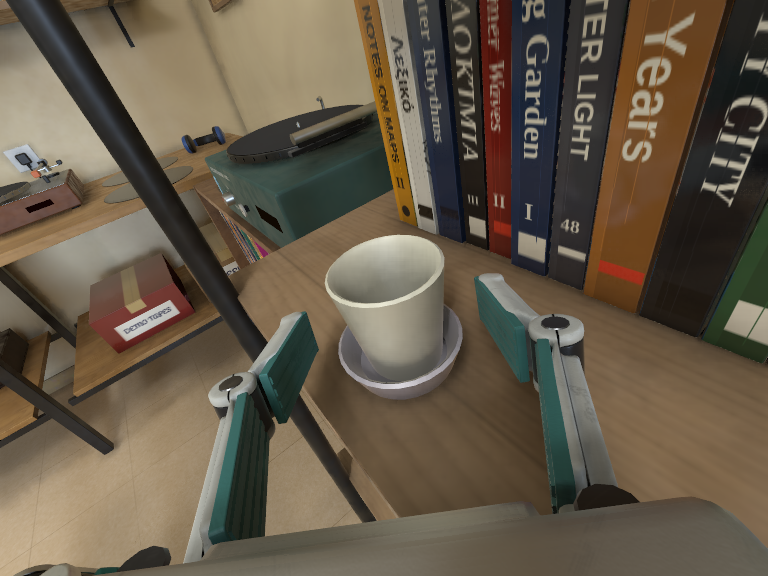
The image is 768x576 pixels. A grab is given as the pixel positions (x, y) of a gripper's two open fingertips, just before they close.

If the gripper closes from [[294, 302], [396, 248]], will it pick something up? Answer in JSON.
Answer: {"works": false, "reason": "misses"}

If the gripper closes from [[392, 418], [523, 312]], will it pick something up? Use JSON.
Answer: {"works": false, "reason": "misses"}

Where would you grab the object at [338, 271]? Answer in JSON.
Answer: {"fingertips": [[322, 334], [469, 295]]}

